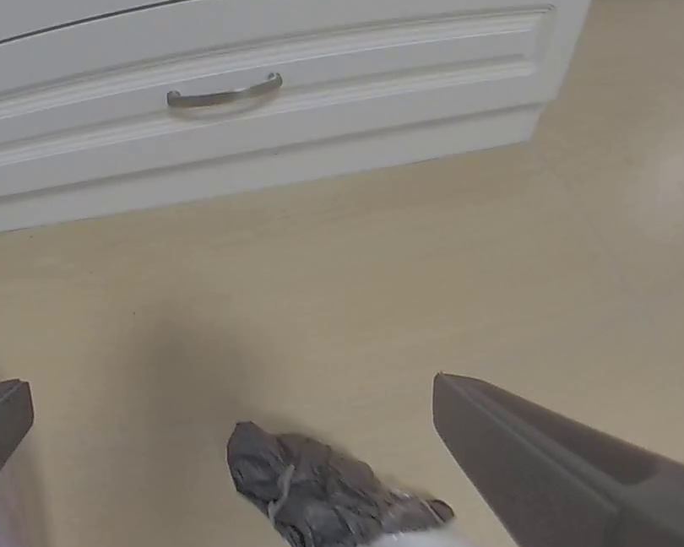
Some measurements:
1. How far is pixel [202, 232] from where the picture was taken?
48.7 centimeters
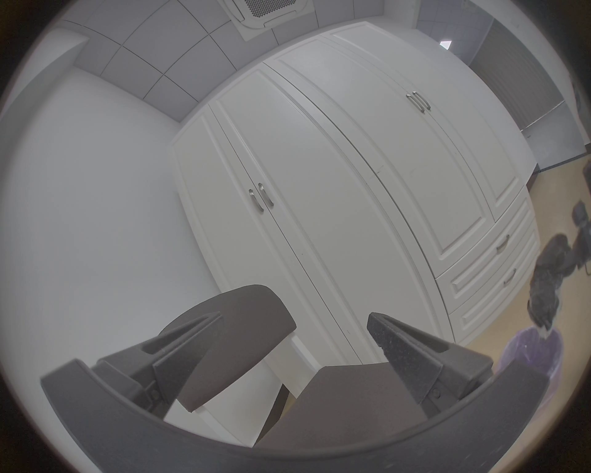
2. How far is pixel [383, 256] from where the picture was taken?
50.1 centimeters
